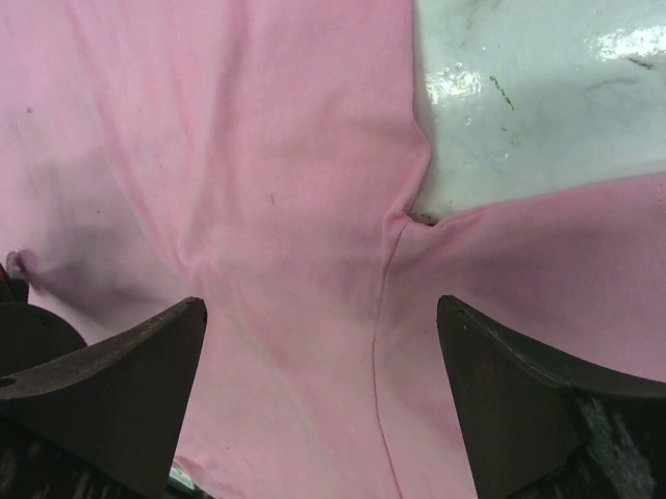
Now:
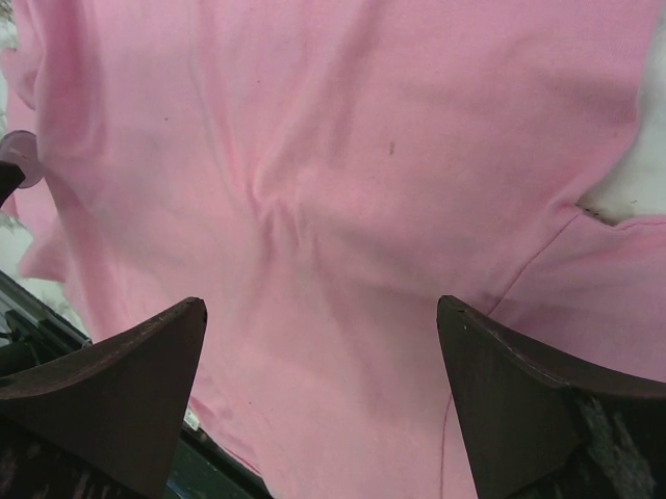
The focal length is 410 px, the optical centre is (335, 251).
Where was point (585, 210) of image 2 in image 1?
[418, 217]
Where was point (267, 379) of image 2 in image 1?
[236, 422]
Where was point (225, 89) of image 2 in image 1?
[137, 178]
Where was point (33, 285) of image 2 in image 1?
hidden
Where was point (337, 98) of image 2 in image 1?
[221, 167]
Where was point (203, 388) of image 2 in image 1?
[188, 446]
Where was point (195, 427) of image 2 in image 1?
[191, 486]
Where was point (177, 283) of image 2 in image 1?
hidden
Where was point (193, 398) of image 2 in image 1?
[181, 458]
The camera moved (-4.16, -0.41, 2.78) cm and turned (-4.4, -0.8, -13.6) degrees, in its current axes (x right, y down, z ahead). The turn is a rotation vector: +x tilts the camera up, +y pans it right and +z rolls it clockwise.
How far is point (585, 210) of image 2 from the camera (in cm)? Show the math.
Match in image 1: (418, 217)
Lens distortion: small
Corrected for the turn = (418, 217) rotated by (4.4, 0.8, 13.6) degrees = (434, 207)
Disparity in x = 434 − 585 = -151 px
Pixels from centre = 434 − 335 = 99 px
Depth = (focal length × move right − pixels from centre × move ahead) / disparity = (410 × (-4.16) − 99 × 2.78) / (-151) = (-1705.6 − 275.22) / (-151) = -1980.82 / (-151) = 13.1 cm
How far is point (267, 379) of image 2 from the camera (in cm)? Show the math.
Match in image 1: (236, 422)
Lens distortion: small
Corrected for the turn = (236, 422) rotated by (4.4, 0.8, 13.6) degrees = (212, 360)
Disparity in x = 212 − 267 = -55 px
Pixels from centre = 212 − 335 = -123 px
Depth = (focal length × move right − pixels from centre × move ahead) / disparity = (410 × (-4.16) − (-123) × 2.78) / (-55) = (-1705.6 − (-341.94)) / (-55) = -1363.66 / (-55) = 24.8 cm
